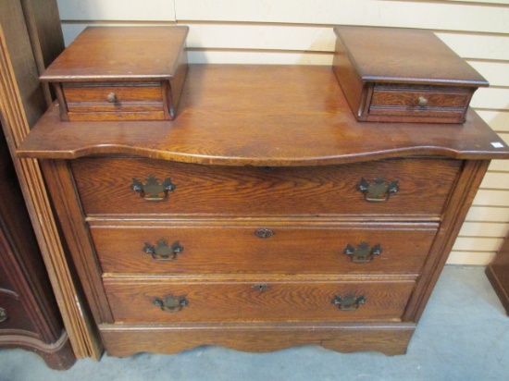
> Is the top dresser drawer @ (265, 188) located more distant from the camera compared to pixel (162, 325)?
nope
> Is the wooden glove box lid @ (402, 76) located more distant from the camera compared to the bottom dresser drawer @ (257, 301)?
nope
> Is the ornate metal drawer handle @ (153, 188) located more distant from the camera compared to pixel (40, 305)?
nope
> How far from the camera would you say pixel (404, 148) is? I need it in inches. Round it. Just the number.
46
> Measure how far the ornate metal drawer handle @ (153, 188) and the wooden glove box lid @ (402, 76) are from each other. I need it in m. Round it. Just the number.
0.58
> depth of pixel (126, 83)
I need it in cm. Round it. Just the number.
119
